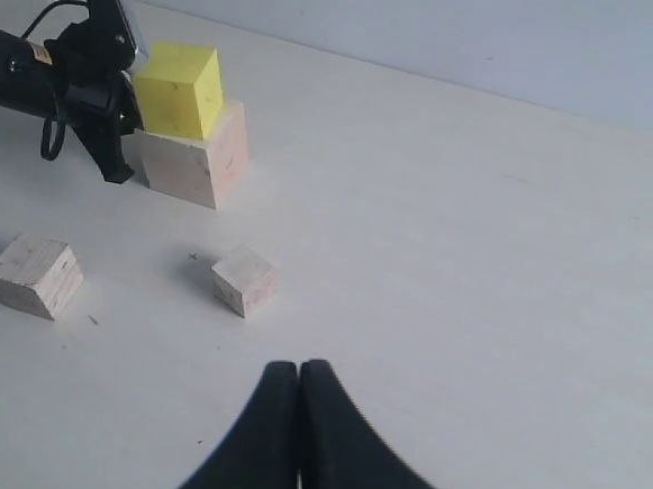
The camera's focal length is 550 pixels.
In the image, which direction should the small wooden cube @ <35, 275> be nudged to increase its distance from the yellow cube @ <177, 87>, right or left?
left
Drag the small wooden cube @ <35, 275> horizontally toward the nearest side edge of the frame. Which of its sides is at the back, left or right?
right
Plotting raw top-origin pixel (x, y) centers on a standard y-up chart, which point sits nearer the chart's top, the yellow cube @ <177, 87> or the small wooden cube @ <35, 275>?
the small wooden cube
